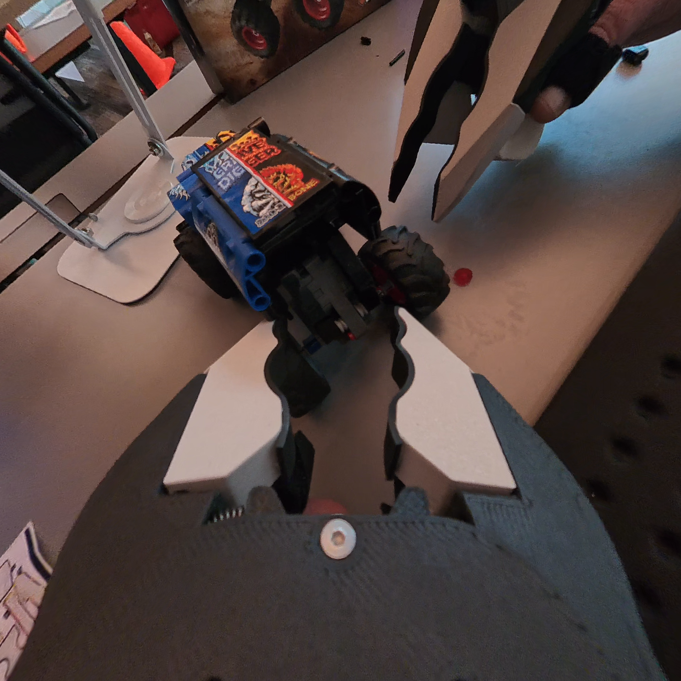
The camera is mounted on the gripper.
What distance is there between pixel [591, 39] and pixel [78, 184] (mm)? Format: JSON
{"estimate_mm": 564}
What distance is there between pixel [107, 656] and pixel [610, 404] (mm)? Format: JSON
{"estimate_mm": 174}
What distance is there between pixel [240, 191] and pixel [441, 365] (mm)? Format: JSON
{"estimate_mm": 101}
